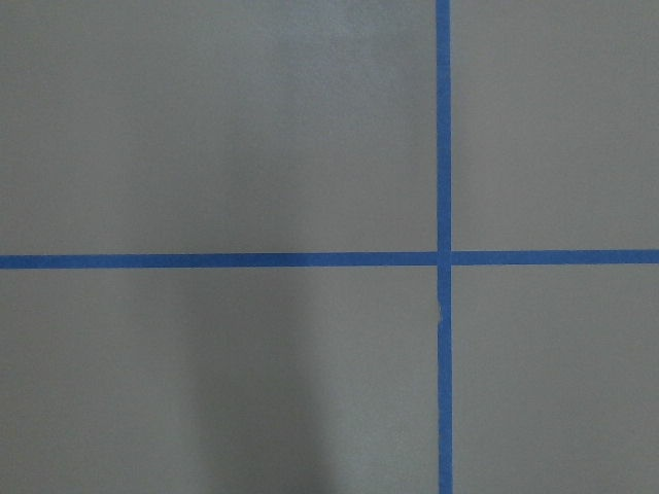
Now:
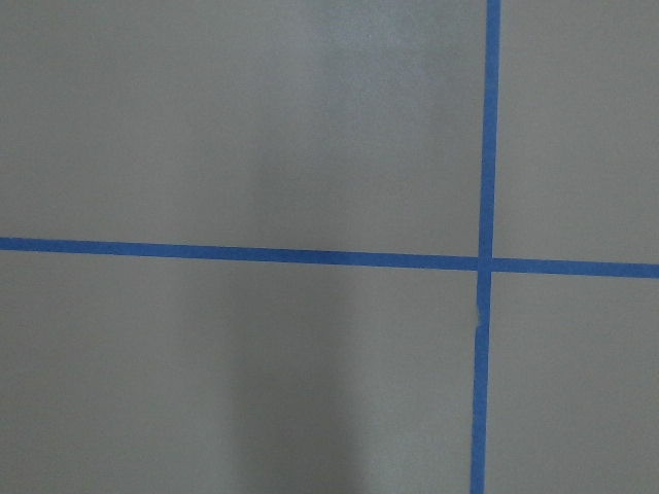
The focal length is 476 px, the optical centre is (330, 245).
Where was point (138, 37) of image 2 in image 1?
[69, 35]
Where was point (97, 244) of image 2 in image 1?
[40, 258]
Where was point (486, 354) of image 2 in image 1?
[449, 349]
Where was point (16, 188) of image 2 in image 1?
out of view
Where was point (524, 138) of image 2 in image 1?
[478, 127]
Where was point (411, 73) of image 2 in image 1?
[361, 64]
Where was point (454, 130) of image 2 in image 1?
[407, 122]
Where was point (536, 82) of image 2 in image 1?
[489, 69]
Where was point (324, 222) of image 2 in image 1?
[279, 224]
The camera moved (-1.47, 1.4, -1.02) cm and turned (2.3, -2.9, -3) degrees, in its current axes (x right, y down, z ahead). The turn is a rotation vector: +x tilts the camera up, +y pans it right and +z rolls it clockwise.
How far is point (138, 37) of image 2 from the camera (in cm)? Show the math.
In image 1: (69, 35)
Lens distortion: small
Without the rotation = (69, 35) rotated by (-2.3, 2.9, 3) degrees = (114, 50)
Disparity in x = 114 - 138 = -24 px
Pixels from centre = 114 - 330 = -216 px
Depth = (focal length * move right - pixels from centre * move ahead) / disparity = (476 * (-1.47) - (-216) * (-1.02)) / (-24) = (-699.72 - 220.32) / (-24) = -920.04 / (-24) = 38.3 cm
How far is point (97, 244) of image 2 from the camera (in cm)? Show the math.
In image 1: (40, 258)
Lens distortion: small
Without the rotation = (40, 258) rotated by (-2.3, 2.9, 3) degrees = (71, 262)
Disparity in x = 71 - 97 = -26 px
Pixels from centre = 71 - 330 = -259 px
Depth = (focal length * move right - pixels from centre * move ahead) / disparity = (476 * (-1.47) - (-259) * (-1.02)) / (-26) = (-699.72 - 264.18) / (-26) = -963.9 / (-26) = 37.1 cm
